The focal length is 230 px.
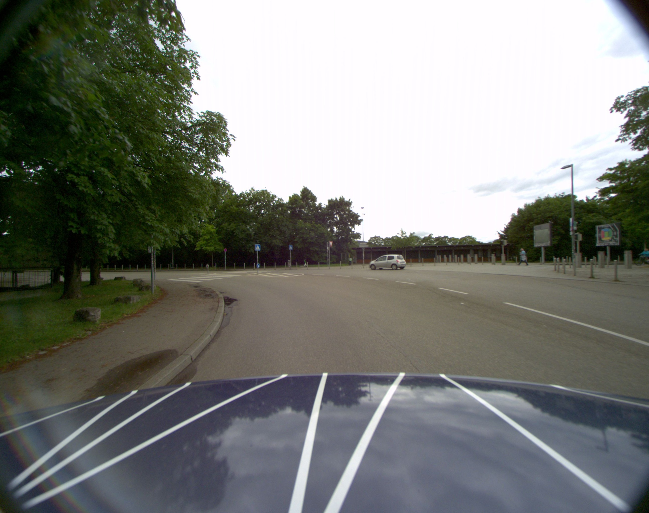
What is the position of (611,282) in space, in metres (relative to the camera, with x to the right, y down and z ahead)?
(12.10, 1.12, 9.56)

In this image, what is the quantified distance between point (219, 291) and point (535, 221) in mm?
46403

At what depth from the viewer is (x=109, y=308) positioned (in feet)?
23.8

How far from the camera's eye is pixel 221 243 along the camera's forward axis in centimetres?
3500

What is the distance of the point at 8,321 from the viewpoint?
18.9 ft

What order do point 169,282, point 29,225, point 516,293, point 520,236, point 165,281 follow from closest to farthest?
1. point 29,225
2. point 516,293
3. point 169,282
4. point 165,281
5. point 520,236

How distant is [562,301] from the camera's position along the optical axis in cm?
669

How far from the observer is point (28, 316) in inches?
256

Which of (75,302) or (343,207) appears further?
(343,207)

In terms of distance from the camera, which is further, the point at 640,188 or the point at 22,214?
the point at 640,188

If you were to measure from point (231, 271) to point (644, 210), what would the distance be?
41.0m

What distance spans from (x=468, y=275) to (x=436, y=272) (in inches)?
105

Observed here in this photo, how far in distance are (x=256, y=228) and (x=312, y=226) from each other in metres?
8.87

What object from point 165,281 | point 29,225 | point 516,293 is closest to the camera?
point 29,225

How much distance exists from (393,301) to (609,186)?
1154 inches

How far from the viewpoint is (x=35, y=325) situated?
530 centimetres

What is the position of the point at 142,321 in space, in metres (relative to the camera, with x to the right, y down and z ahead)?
(-4.94, 1.75, 6.19)

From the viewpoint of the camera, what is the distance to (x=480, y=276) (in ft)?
45.4

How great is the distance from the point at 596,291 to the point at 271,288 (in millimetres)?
13625

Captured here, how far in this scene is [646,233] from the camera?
1130 inches

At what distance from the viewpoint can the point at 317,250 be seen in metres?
38.9

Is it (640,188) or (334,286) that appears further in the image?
(640,188)

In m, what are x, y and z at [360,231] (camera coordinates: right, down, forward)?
(6.91, -4.70, 43.71)
